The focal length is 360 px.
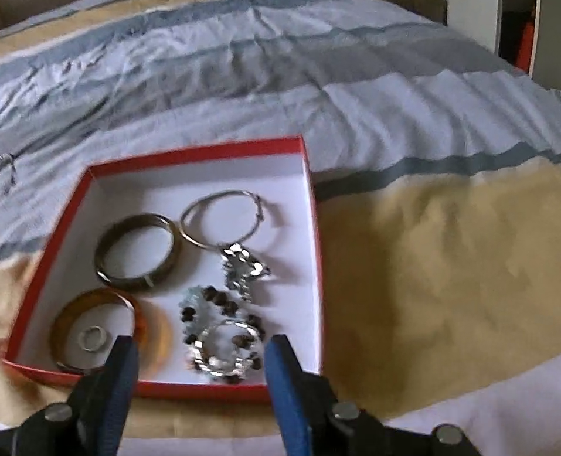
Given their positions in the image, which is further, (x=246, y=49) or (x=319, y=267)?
(x=246, y=49)

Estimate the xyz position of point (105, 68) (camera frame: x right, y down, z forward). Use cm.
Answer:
(-34.9, -34.6, 63.9)

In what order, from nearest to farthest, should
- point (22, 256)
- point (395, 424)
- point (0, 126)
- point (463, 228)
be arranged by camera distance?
1. point (395, 424)
2. point (463, 228)
3. point (22, 256)
4. point (0, 126)

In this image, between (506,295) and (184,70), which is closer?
(506,295)

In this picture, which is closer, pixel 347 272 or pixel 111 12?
pixel 347 272

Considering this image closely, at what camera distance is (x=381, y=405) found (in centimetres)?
17.7

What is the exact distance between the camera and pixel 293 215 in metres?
0.284

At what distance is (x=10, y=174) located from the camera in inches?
15.03

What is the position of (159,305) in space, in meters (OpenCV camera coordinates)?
(-0.084, 0.054, 0.238)

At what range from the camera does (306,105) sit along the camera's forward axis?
39.3 cm

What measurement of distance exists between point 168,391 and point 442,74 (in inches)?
19.30

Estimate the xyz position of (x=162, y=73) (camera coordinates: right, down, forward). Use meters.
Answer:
(-0.185, -0.261, 0.538)

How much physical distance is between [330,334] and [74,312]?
18.5 cm

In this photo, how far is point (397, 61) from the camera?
471mm

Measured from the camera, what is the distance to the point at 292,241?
0.875 feet

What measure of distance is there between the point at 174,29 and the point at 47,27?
82.7cm

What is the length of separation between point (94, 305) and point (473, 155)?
0.358m

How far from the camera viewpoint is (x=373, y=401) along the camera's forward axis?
17.9 cm

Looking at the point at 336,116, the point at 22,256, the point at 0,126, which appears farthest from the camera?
the point at 0,126

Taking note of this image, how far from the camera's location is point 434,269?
233 millimetres

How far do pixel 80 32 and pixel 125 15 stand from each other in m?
0.182

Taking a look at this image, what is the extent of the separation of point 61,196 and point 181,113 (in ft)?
0.577

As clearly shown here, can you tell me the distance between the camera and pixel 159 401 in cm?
18.1
